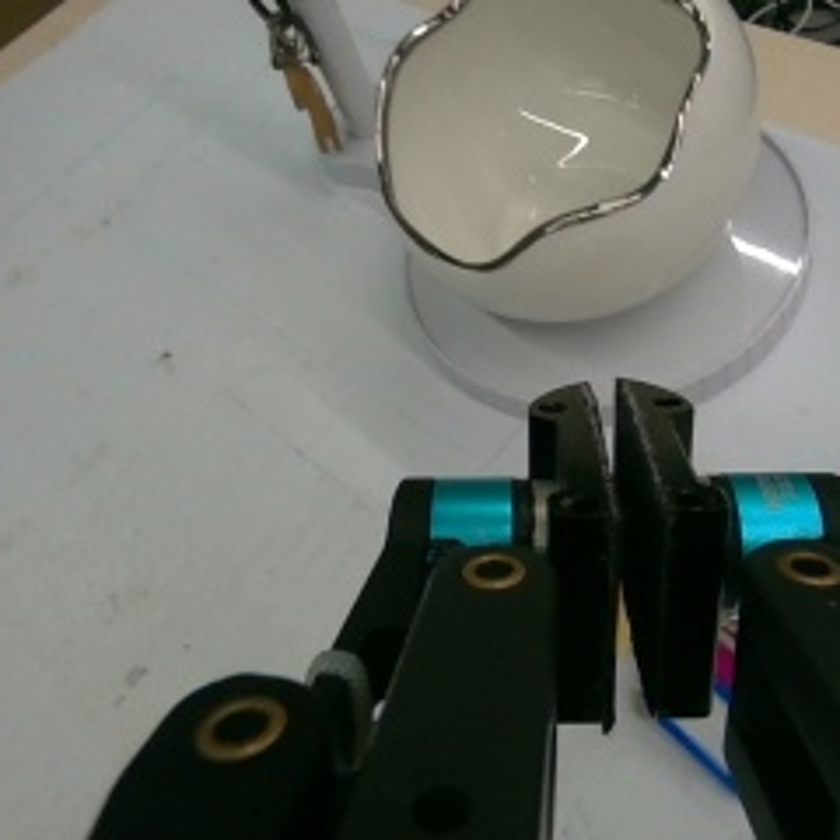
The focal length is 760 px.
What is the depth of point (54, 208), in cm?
42.6
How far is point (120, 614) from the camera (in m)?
0.291
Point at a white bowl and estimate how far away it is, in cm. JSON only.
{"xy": [568, 106], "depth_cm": 30.6}
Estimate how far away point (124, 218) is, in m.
0.408
